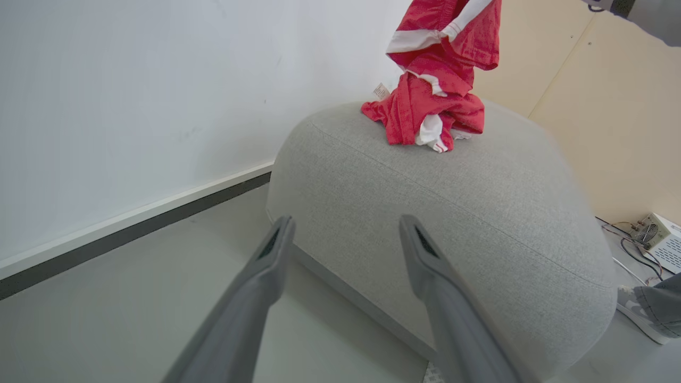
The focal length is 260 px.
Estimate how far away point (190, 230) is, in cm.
57.8
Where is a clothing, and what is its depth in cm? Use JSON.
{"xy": [425, 114], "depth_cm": 37.2}
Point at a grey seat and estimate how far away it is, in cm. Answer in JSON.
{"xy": [452, 201], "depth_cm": 34.7}
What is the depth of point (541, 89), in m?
1.263
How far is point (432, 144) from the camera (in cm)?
39.1
